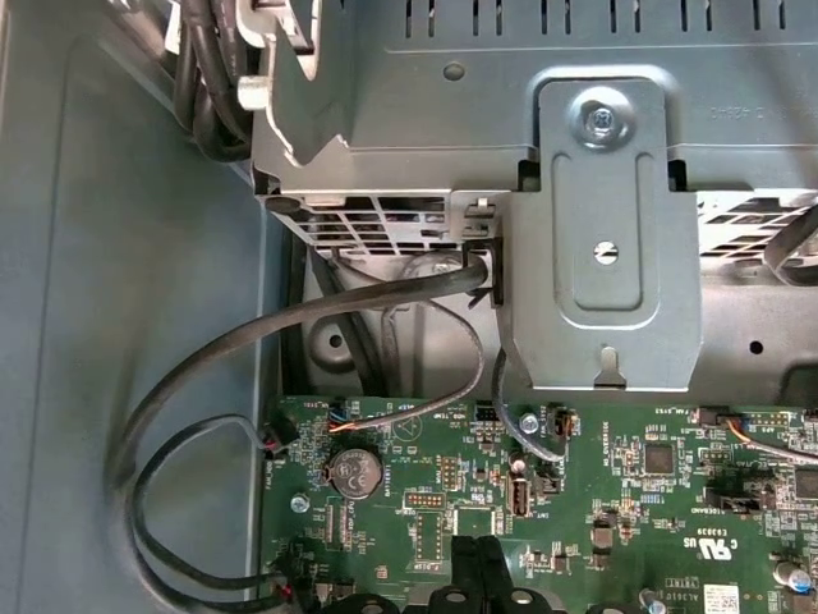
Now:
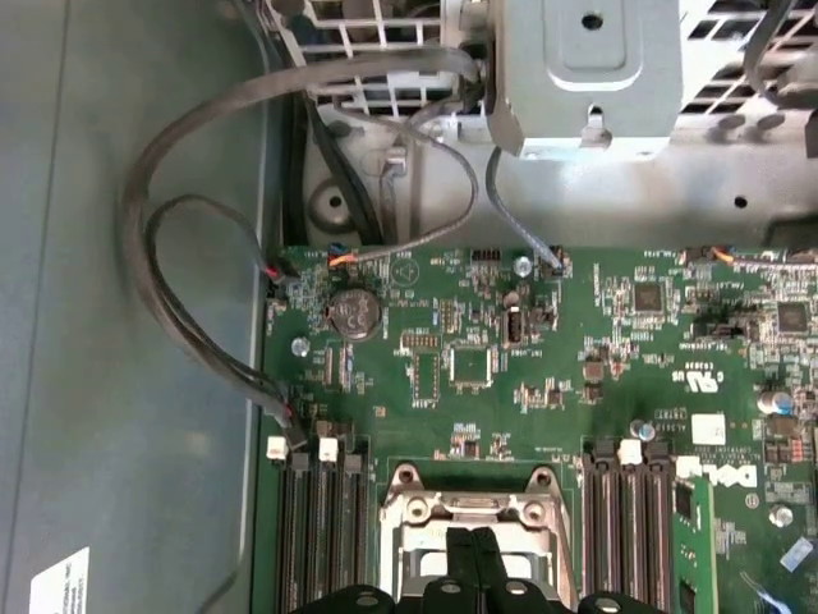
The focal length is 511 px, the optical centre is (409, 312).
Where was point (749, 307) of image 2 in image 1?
[765, 471]
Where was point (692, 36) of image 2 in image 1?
[709, 222]
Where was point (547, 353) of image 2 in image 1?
[554, 516]
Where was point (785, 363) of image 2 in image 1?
[803, 532]
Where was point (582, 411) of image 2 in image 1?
[589, 577]
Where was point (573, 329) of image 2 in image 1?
[580, 490]
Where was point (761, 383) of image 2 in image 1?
[777, 552]
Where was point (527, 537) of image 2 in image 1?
out of view
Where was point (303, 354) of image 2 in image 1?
[303, 511]
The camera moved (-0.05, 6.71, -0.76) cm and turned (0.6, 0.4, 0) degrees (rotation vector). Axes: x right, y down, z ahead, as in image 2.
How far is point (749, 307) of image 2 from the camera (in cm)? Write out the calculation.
Same point in image 1: (765, 471)
Lens distortion: small
Without the rotation = (765, 471) rotated by (-0.6, -0.4, 0) degrees = (761, 476)
Shift in y = 476 − 307 = 169 px
Pixels from centre = 476 − 312 = 164 px
Depth = (focal length × move down − pixels from centre × move ahead) / shift = (511 × 6.71 − 164 × (-0.76)) / 169 = (3428.81 − (-124.64)) / 169 = 3553.45 / 169 = 21.0 cm
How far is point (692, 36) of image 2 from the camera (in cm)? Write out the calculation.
Same point in image 1: (709, 222)
Lens distortion: small
Without the rotation = (709, 222) rotated by (-0.6, -0.4, 0) degrees = (704, 228)
Shift in y = 228 − 36 = 192 px
Pixels from centre = 228 − 312 = -84 px
Depth = (focal length × move down − pixels from centre × move ahead) / shift = (511 × 6.71 − (-84) × (-0.76)) / 192 = (3428.81 − 63.84) / 192 = 3364.97 / 192 = 17.5 cm
